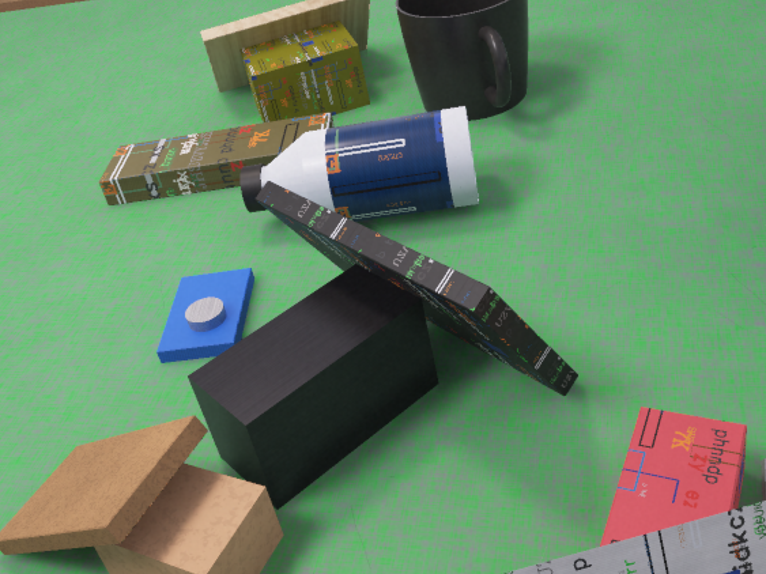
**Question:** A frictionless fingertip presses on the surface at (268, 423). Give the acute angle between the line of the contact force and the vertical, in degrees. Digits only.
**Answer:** 90

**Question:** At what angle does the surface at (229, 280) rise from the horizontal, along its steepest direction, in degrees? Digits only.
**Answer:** 0

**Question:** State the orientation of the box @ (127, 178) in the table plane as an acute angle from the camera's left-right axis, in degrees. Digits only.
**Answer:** 2

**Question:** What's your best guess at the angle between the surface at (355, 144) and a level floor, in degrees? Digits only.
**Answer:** 26

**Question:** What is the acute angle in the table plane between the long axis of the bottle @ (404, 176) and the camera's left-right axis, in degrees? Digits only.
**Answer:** 1

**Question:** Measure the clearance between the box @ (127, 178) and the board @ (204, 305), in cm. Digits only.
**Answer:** 12

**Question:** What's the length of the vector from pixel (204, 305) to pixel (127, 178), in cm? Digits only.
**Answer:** 18

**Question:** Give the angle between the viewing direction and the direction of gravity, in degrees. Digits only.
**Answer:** 53

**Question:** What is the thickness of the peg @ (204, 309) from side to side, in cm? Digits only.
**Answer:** 2

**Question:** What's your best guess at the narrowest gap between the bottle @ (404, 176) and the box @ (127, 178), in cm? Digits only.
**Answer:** 3

